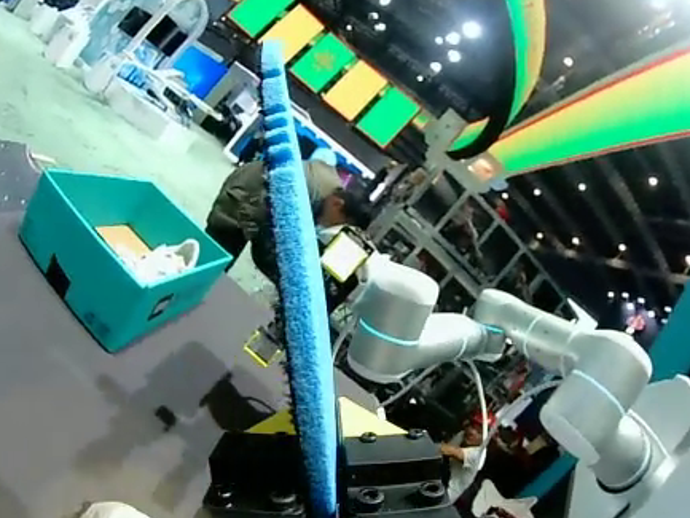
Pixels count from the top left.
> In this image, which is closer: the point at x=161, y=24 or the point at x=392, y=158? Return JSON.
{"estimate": "point at x=161, y=24"}
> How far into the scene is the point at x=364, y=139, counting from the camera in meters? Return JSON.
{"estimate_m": 7.44}
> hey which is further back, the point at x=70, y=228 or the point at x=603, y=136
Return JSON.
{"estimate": "point at x=603, y=136"}
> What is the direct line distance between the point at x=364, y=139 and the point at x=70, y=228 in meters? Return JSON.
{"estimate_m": 7.60}
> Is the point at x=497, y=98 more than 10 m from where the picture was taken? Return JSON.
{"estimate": false}
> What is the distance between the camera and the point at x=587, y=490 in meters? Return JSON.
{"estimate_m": 0.40}
